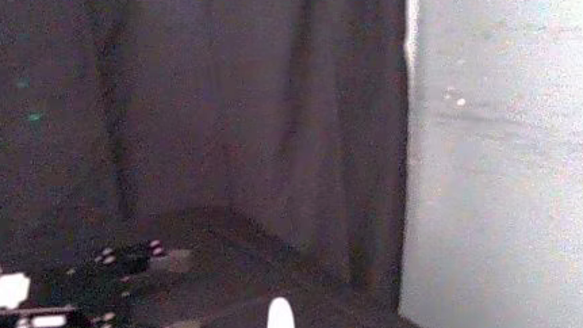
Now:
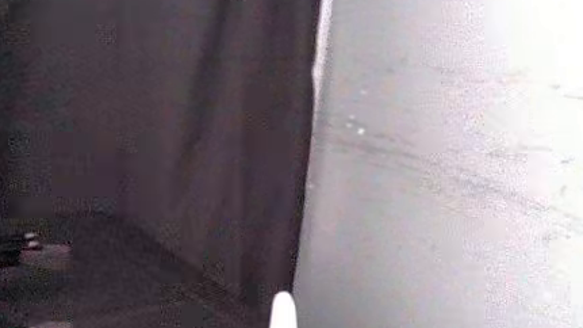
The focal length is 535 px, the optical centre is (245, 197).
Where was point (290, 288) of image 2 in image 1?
[399, 263]
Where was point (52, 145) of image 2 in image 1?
[160, 149]
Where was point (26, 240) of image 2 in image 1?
[152, 248]
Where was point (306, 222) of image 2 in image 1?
[410, 198]
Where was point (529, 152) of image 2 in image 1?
out of view
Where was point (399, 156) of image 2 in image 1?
[504, 125]
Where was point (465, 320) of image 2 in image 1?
out of view
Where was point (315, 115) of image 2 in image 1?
[411, 90]
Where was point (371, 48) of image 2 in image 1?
[465, 15]
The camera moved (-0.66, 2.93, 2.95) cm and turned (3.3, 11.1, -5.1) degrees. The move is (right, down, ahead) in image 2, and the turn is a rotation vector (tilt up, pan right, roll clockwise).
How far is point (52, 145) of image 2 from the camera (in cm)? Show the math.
Same point in image 1: (160, 149)
Lens distortion: small
Corrected for the turn = (160, 149) rotated by (-3.3, -11.1, 5.1) degrees = (53, 166)
Shift in y = 166 - 145 = 21 px
Pixels from centre = 166 - 197 = -31 px
Depth = (focal length · move down - pixels from centre · move ahead) / shift = (535 · 2.93 - (-31) · 2.95) / 21 = (1567.55 - (-91.45)) / 21 = 1659 / 21 = 79.0 cm
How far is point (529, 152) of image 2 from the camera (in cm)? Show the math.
Same point in image 1: out of view, so can't triangulate
Depth by eye ≈ 63.8 cm
